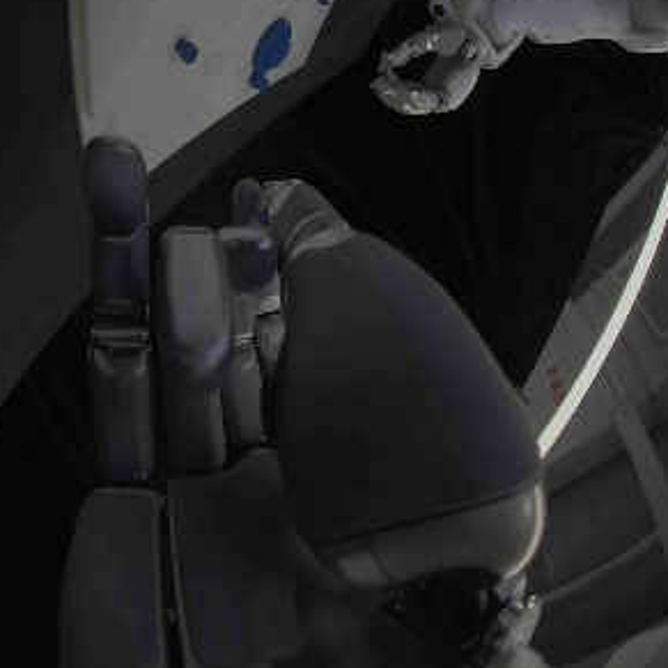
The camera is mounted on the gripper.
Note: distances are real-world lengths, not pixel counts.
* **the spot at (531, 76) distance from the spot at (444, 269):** 61.8 cm
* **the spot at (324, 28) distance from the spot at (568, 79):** 97.5 cm
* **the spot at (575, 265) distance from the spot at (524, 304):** 28.2 cm
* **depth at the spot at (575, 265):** 101.7 cm
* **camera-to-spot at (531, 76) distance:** 75.4 cm
